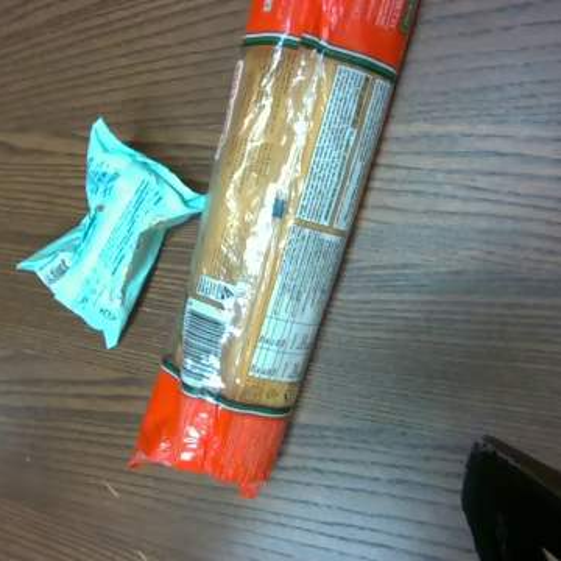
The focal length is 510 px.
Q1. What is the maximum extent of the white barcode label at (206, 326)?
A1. 43 millimetres

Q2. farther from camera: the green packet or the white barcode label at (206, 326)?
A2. the green packet

